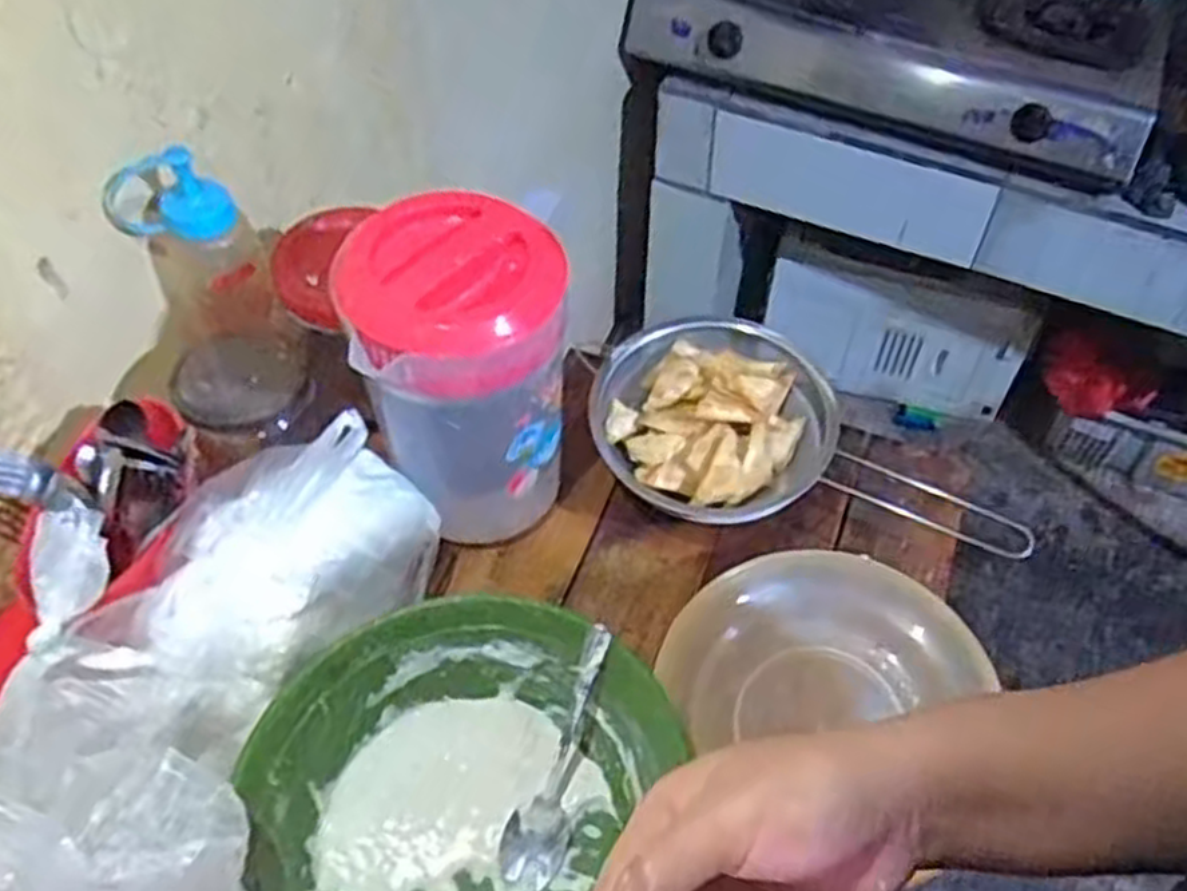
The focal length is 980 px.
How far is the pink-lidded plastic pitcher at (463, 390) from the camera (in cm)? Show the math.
Opposite edges: (452, 191), (452, 545)
Physical size ≈ 22.6 cm
Size in the image = 545 - 191 = 354 px
Distance = focal length · physical size / size in the image = 980 · 22.6 / 354 = 62.6 cm
